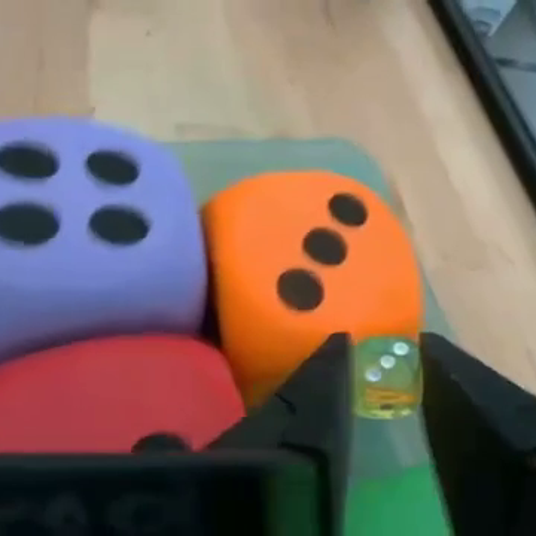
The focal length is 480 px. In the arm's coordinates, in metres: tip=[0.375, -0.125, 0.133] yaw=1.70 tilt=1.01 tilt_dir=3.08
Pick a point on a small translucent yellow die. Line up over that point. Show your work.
Small translucent yellow die: at (387, 378)
Where the gripper would land: (382, 353)
Gap right in the picture ≈ -0.003 m
Gap up in the picture ≈ -0.011 m
Picture right, in the arm's axes = (cos(yaw), sin(yaw)) = (cos(1.70), sin(1.70)) = (-0.129, 0.992)
Picture up, in the arm's axes = (-sin(yaw), cos(yaw)) = (-0.992, -0.129)
Move = gap right × picture right + gap up × picture up = -0.003 × (-0.129, 0.992) + (-0.011) × (-0.992, -0.129) = (0.011, -0.002) m
Goal = tip + move = (0.375, -0.125) + (0.011, -0.002) = (0.386, -0.127) m
Length of the move = √(0.011² + (-0.002)²) = 0.011 m
Lined up to begin with (within 0.02 m)? 0.011 < 0.02, so yes
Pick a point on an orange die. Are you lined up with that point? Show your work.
Orange die: at (310, 268)
Where the gripper would land: (382, 353)
Gap right in the picture ≈ -0.007 m
Gap up in the picture ≈ 0.051 m
Picture right, in the arm's axes = (cos(yaw), sin(yaw)) = (cos(1.70), sin(1.70)) = (-0.129, 0.992)
Picture up, in the arm's axes = (-sin(yaw), cos(yaw)) = (-0.992, -0.129)
Move = gap right × picture right + gap up × picture up = -0.007 × (-0.129, 0.992) + 0.051 × (-0.992, -0.129) = (-0.050, -0.014) m
Goal = tip + move = (0.375, -0.125) + (-0.050, -0.014) = (0.325, -0.139) m
Length of the move = √((-0.050)² + (-0.014)²) = 0.052 m
Lined up (within 0.02 m)? 0.052 ≥ 0.02, so no
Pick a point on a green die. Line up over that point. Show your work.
Green die: at (401, 499)
Where the gripper would land: (382, 353)
Gap right in the picture ≈ 0.051 m
Gap up in the picture ≈ -0.009 m
Picture right, in the arm's axes = (cos(yaw), sin(yaw)) = (cos(1.70), sin(1.70)) = (-0.129, 0.992)
Picture up, in the arm's axes = (-sin(yaw), cos(yaw)) = (-0.992, -0.129)
Move = gap right × picture right + gap up × picture up = 0.051 × (-0.129, 0.992) + (-0.009) × (-0.992, -0.129) = (0.002, 0.052) m
Goal = tip + move = (0.375, -0.125) + (0.002, 0.052) = (0.377, -0.073) m
Length of the move = √(0.002² + 0.052²) = 0.052 m
Lined up to begin with (within 0.02 m)? 0.052 ≥ 0.02, so no
